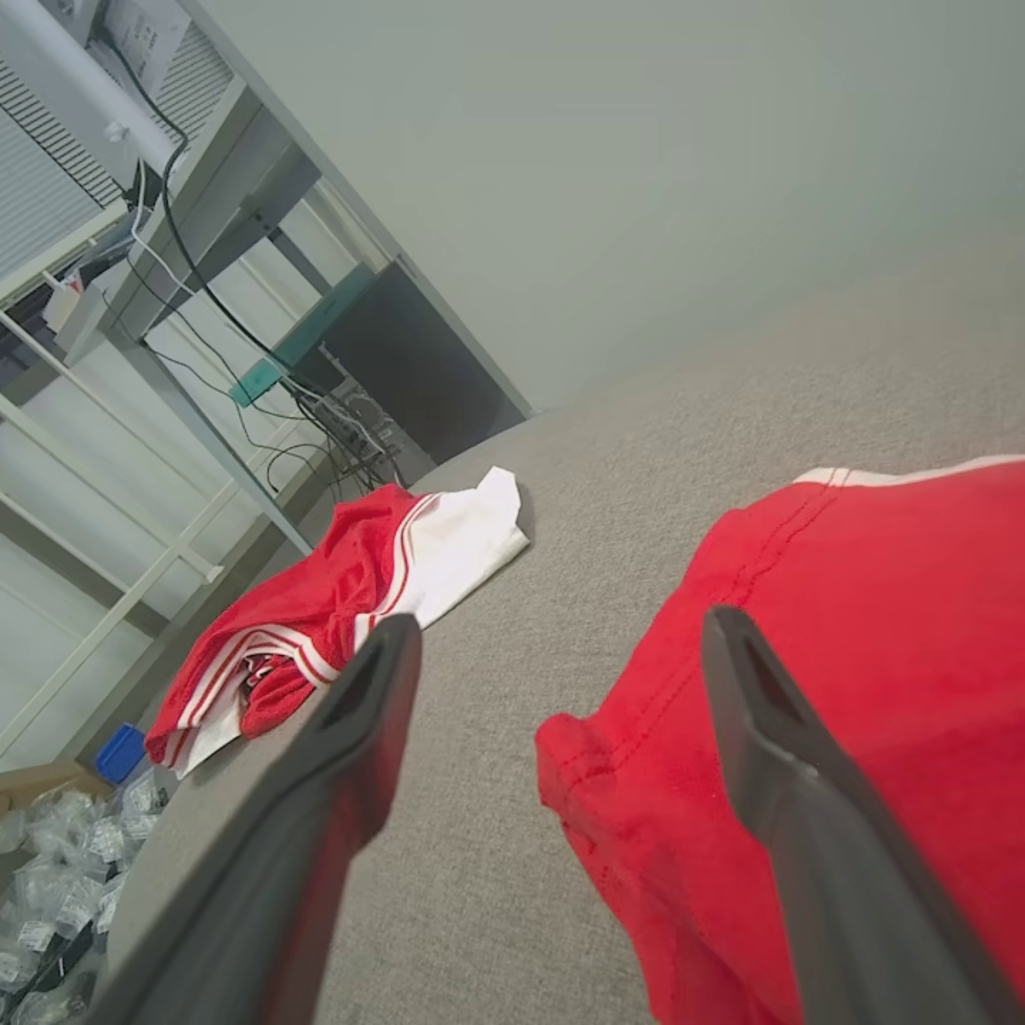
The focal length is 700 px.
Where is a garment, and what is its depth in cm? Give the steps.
Pixel: (412, 550)
Edge pixels: (160, 712), (514, 478)
Span in the image = sqrt((514 - 160)^2 + (712 - 478)^2) = 424 px
True span: about 28.0 cm
Depth = focal length * true span / span in the image = 700 * 28.0 / 424 = 46.2 cm
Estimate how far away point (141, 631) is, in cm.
224.5
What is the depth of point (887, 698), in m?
0.130
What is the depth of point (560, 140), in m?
0.671
